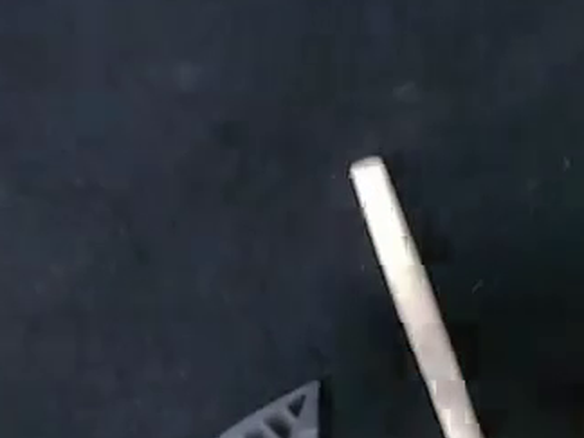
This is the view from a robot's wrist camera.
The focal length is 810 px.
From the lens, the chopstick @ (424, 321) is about 13.2 cm away.
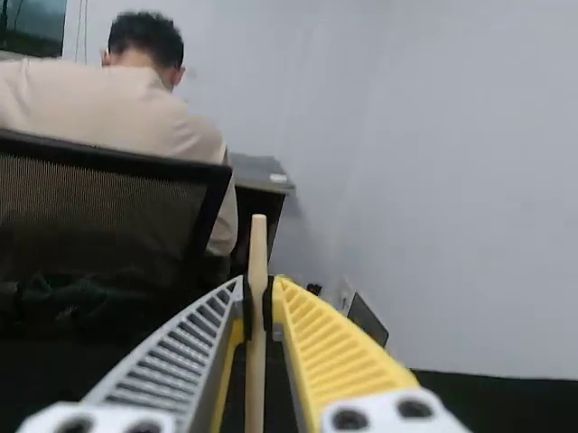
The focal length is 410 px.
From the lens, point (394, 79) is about 152.2 cm away.
